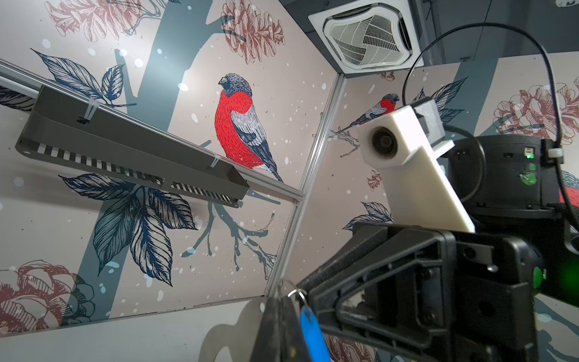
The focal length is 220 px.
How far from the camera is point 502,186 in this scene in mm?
172

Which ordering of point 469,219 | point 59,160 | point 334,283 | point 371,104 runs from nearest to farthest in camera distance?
1. point 334,283
2. point 469,219
3. point 59,160
4. point 371,104

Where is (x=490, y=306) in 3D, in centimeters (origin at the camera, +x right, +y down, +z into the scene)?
(10.1, 6.0, 12.1)

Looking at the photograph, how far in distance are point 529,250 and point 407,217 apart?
0.206ft

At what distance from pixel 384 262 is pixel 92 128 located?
52.8cm

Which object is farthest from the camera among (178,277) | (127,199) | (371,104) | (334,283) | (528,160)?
(371,104)

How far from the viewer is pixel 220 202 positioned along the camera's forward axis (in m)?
0.538

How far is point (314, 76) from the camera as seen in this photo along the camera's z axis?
906 millimetres

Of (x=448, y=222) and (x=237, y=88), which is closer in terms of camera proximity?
(x=448, y=222)

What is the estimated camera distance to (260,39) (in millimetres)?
703

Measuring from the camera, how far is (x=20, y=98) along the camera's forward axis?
362mm

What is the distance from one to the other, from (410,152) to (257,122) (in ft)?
2.183

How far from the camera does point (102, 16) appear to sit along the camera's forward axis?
1.383 feet

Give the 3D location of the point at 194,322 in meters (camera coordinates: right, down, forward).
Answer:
(-0.262, 0.362, 0.606)

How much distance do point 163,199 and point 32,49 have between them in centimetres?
36.0

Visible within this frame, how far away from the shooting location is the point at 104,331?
1.531 feet

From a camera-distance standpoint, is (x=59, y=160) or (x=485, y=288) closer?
(x=485, y=288)

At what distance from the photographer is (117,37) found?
17.55 inches

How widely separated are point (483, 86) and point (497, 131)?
134 mm

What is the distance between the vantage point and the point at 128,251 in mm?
542

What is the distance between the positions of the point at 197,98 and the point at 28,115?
32.6 cm

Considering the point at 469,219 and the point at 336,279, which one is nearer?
the point at 336,279

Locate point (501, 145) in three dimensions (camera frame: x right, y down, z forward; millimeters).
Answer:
(153, -24, 172)
